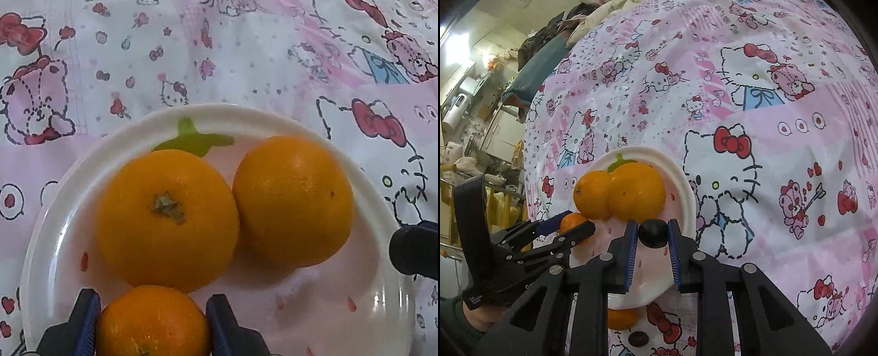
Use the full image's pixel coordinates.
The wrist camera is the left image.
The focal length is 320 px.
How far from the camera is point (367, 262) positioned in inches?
6.70

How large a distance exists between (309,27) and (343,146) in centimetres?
11.7

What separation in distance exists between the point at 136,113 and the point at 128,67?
3.3 centimetres

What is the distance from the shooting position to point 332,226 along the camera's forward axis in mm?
137

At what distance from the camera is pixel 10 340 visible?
109mm

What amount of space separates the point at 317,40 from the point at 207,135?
145 millimetres

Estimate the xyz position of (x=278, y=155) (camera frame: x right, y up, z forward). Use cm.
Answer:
(2.7, 1.1, 14.1)

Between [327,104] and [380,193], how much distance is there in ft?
0.23

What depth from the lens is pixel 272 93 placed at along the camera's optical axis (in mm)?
208

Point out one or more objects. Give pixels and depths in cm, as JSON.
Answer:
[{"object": "white plate", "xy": [331, 328], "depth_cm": 15.6}]

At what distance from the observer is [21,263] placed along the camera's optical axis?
126 mm

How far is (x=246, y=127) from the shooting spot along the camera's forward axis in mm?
183

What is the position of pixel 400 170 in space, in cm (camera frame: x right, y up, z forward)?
(12.8, 1.0, 20.0)

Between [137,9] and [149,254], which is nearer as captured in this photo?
[149,254]

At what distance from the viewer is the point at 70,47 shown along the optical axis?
17.9 centimetres

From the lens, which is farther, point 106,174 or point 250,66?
point 250,66

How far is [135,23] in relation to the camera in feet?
0.64

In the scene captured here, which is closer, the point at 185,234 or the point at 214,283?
the point at 185,234
